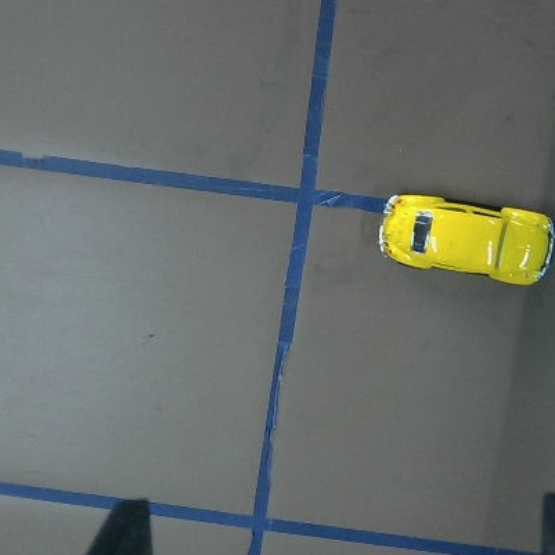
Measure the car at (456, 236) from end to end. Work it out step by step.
Real span: about 10.8 cm
Edge pixels: (382, 224), (551, 252)
Span in pixels = sqrt((551 - 382)^2 + (252 - 224)^2) = 171 px
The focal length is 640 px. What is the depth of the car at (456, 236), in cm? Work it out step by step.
Distance = focal length * real span / span in pixels = 640 * 10.8 / 171 = 40.4 cm
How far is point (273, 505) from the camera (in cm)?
47.1
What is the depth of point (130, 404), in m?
0.46
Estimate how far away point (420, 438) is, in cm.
45.9
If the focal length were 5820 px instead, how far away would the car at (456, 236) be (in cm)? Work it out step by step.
Distance = focal length * real span / span in pixels = 5820 * 10.8 / 171 = 367.6 cm
